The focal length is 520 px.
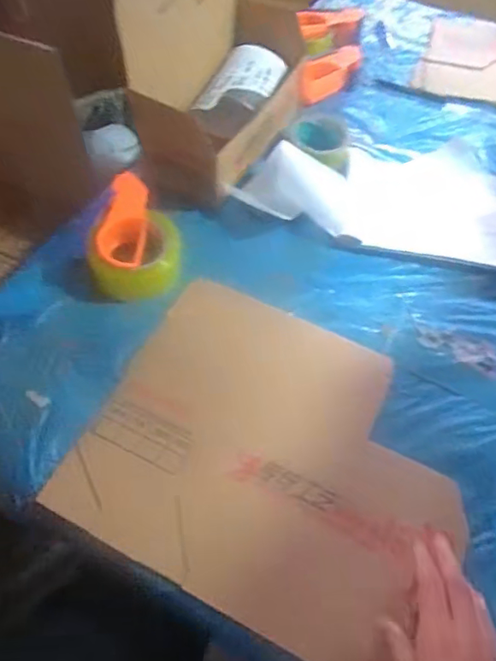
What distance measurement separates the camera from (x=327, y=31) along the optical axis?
38.37 inches

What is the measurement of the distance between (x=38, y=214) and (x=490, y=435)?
846 mm

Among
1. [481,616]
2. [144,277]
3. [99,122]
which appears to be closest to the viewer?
[481,616]

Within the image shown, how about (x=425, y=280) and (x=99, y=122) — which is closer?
(x=425, y=280)

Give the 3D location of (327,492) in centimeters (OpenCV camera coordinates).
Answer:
(7.9, 16.1, 52.1)

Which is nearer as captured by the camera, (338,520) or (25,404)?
(338,520)

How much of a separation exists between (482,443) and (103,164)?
0.95 meters

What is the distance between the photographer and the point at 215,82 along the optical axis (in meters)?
0.74

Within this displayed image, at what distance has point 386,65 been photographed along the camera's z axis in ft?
3.20

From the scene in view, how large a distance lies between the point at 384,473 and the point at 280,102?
535mm

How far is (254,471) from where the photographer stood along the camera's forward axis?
0.53 m

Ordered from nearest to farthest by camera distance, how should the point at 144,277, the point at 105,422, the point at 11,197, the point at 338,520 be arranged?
the point at 338,520
the point at 105,422
the point at 144,277
the point at 11,197

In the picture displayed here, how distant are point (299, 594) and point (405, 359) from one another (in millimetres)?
283

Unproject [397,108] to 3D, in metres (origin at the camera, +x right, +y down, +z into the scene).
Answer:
(0.256, -0.381, 0.901)

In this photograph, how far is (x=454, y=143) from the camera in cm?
84.1

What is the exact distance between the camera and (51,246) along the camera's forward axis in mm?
680

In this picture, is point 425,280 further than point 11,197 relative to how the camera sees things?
No

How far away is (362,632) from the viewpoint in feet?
1.47

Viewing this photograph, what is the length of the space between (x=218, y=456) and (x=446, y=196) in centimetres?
50.0

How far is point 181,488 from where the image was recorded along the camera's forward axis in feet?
1.73

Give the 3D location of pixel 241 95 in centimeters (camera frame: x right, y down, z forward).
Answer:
(-0.9, -33.5, 74.7)

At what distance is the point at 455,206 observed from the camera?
74.5cm

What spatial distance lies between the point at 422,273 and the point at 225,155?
29.2 cm
